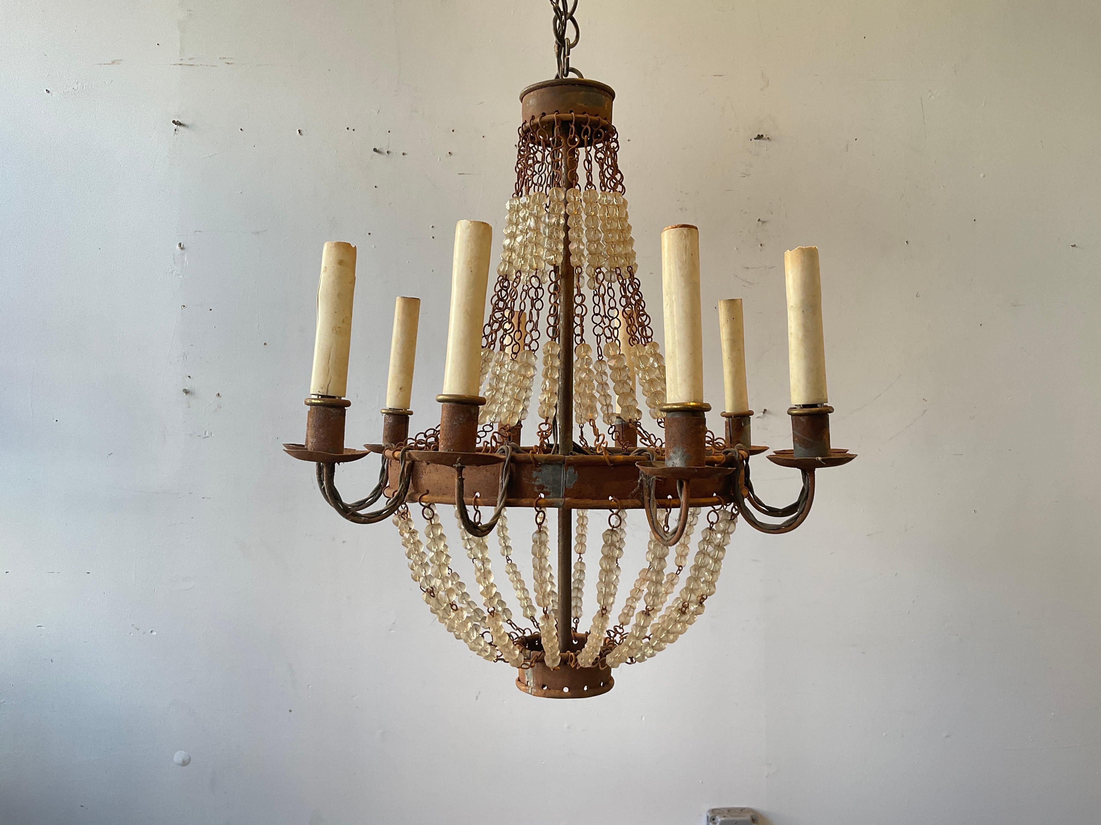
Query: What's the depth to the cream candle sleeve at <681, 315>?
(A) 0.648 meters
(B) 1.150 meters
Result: A
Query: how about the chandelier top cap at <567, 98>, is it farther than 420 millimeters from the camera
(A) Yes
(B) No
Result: A
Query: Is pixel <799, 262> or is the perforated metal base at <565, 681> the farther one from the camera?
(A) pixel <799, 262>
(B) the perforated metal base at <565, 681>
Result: B
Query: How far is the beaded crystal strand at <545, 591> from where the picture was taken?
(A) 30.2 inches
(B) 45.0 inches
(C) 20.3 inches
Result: A
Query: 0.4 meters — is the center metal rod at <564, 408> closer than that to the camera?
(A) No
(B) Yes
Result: A
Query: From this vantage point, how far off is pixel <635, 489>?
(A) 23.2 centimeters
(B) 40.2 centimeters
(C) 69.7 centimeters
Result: C
